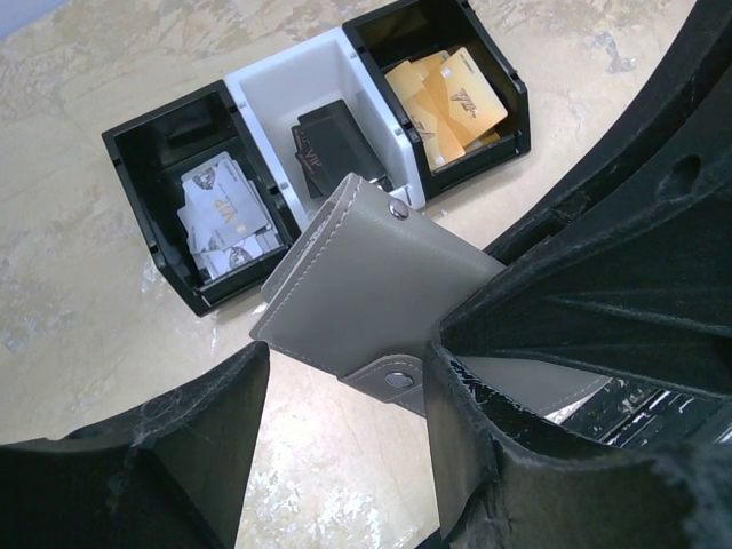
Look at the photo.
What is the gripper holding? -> A grey wallet-like case with snaps
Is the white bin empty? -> No, it holds black cards
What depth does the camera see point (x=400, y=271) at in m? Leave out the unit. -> 0.127
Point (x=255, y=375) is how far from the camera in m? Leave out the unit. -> 0.128
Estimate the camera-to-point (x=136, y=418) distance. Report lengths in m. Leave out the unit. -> 0.082
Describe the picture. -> A black gripper holds a grey stitched case near a row of two black bins and one white bin containing silver, black and gold cards on a mottled beige surface.
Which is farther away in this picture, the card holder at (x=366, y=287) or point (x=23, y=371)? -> point (x=23, y=371)
